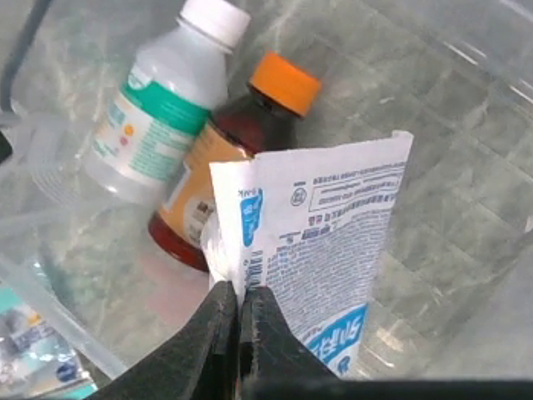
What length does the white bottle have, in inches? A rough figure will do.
4 inches
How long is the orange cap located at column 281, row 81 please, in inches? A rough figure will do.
1 inch
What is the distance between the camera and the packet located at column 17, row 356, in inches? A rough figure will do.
14 inches
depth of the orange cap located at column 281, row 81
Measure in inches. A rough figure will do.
10 inches
